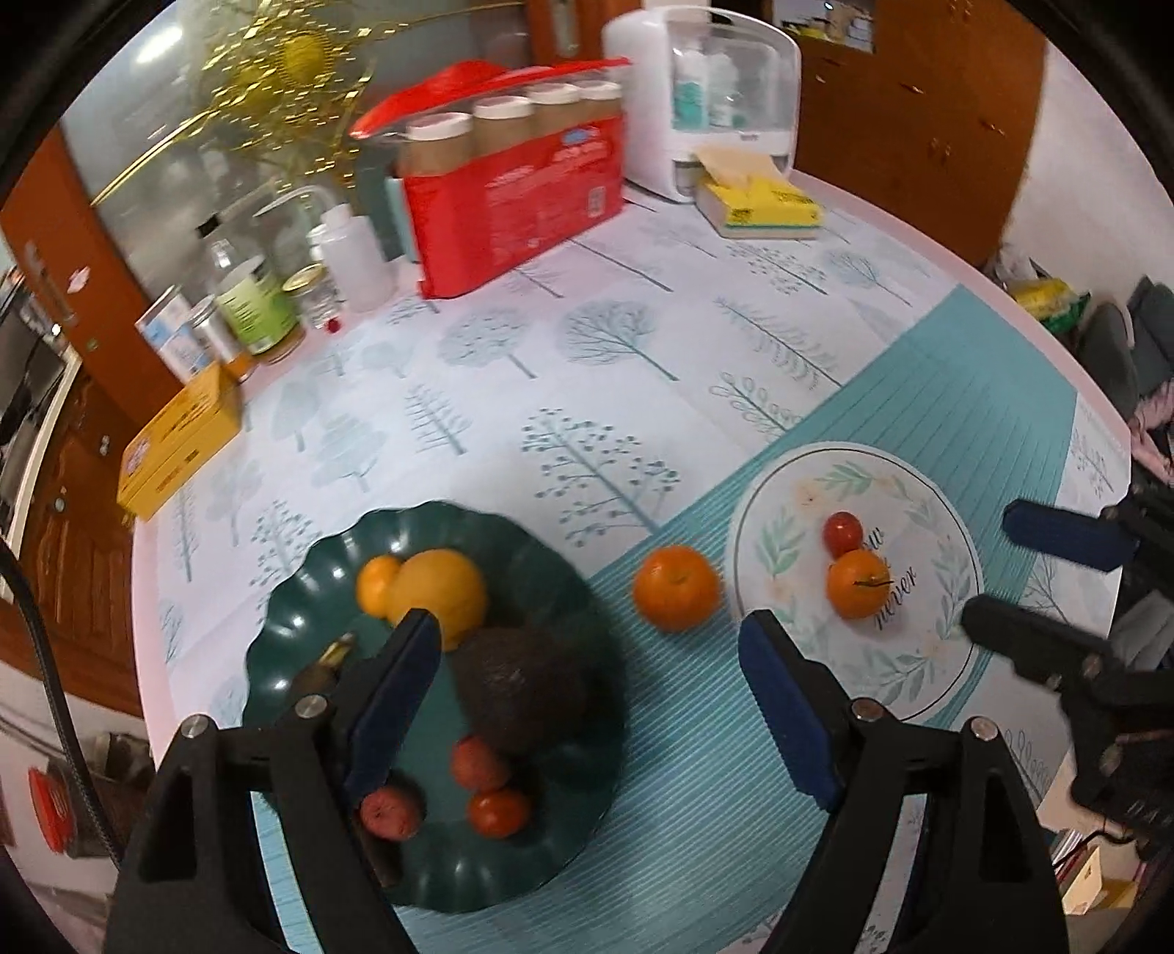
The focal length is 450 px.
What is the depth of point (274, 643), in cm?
23.1
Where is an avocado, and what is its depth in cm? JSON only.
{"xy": [525, 687], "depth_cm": 18.0}
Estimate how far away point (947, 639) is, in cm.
21.2
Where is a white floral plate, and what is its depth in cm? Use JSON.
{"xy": [921, 705], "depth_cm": 19.5}
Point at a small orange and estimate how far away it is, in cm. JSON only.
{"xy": [857, 584], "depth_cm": 20.9}
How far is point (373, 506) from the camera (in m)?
0.30
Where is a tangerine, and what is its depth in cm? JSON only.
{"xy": [676, 588], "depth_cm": 21.9}
